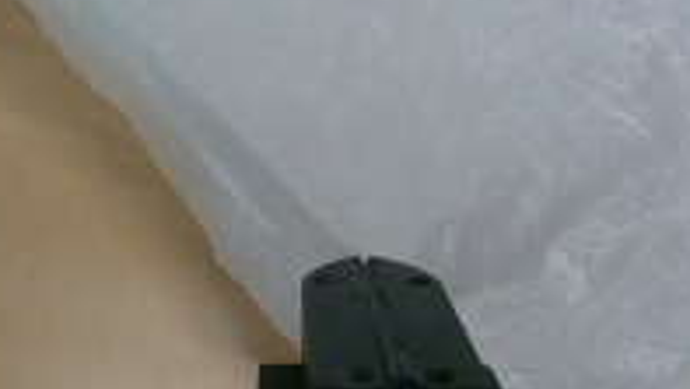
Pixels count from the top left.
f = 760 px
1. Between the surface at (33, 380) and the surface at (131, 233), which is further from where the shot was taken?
the surface at (131, 233)
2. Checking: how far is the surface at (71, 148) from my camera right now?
16.2 cm
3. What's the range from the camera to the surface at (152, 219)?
15.0 cm
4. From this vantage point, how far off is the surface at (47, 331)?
13.3 cm
